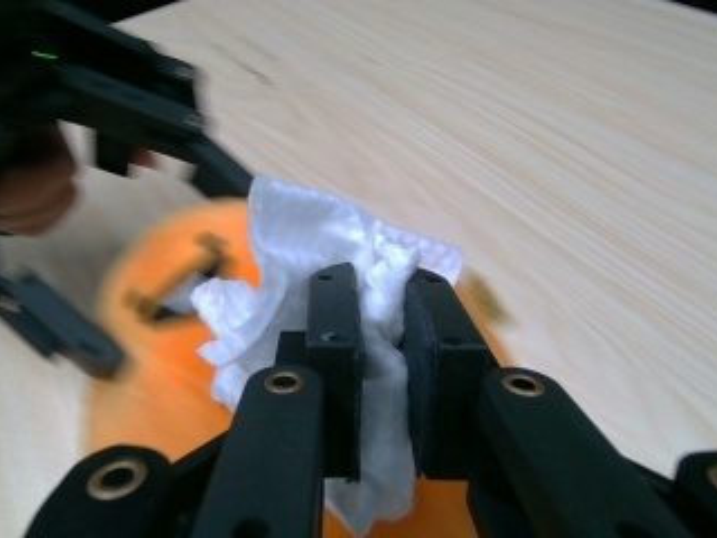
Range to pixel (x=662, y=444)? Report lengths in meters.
It's roughly 0.192 m from the lens.
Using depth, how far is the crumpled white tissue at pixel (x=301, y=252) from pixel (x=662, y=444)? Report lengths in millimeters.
About 169 mm apart.
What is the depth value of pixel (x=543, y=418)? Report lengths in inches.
It's about 2.4 in away.
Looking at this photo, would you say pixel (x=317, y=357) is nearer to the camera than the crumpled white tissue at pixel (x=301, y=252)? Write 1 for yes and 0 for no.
1
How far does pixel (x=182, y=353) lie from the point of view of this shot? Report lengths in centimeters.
About 11.1 cm.
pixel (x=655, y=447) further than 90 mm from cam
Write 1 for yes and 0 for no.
1
